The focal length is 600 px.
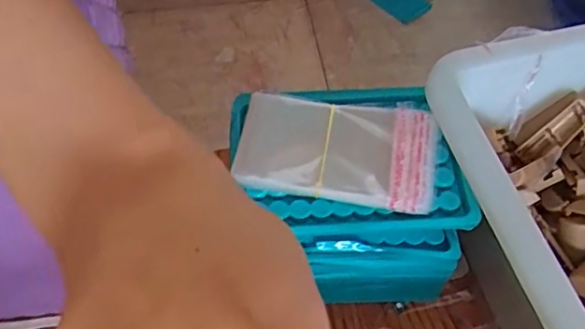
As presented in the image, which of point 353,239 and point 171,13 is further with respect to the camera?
point 171,13

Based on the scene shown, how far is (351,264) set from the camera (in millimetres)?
342

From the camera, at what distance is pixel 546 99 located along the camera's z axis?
375mm

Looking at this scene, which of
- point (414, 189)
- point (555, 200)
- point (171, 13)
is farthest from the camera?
point (171, 13)

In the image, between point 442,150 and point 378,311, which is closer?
point 442,150

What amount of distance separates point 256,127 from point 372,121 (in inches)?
2.60

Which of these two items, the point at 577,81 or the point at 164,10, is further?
the point at 164,10

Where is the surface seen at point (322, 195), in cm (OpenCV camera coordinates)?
(1.6, 1.7, 31.8)

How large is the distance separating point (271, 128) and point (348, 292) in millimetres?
113

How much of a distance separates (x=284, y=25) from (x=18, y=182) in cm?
113.2

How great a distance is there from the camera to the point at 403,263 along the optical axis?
0.338m

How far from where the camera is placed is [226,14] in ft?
4.227

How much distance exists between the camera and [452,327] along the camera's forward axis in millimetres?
383

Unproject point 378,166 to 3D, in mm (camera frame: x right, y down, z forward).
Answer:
(46, 1, 319)

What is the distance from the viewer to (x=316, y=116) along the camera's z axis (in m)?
0.341

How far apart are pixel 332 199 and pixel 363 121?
0.166 feet

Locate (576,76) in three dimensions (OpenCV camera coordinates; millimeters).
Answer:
(175, -55, 369)

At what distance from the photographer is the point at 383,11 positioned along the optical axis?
1281mm

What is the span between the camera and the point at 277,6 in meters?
1.298

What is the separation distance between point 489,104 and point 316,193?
0.127 meters

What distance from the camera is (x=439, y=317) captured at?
0.386 m

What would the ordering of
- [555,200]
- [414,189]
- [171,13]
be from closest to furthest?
[414,189] < [555,200] < [171,13]

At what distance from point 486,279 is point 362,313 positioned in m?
0.086
